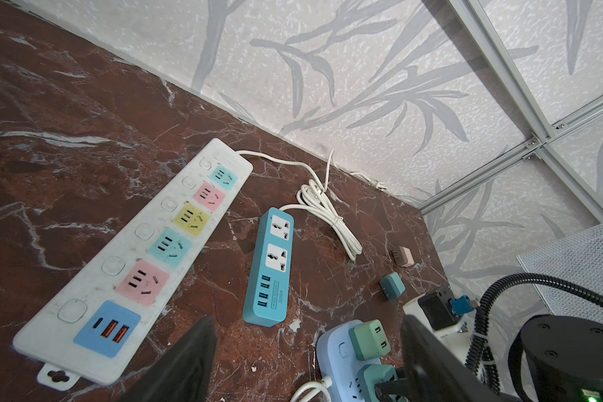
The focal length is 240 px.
Input: If a robot mixed up left and right and fetched what it thought was the left one of the blue power strip at (x=266, y=302) and the long white power strip at (x=86, y=332) in this image, which would it bring, the long white power strip at (x=86, y=332) or the blue power strip at (x=266, y=302)?
Output: the blue power strip
Input: If a depth image from this camera shows near things brighter, would the long white power strip at (x=86, y=332) appear darker than the blue power strip at (x=266, y=302)?
Output: no
Input: I want to add a text label beside the blue power strip at (x=266, y=302) on its side facing the gripper. Should it go to the right or left of the blue power strip at (x=266, y=302)?
Output: right
Input: To tow the long white power strip at (x=86, y=332) closer to the centre of the photo, which side of it should the rope be tied to, left or right?
Output: right
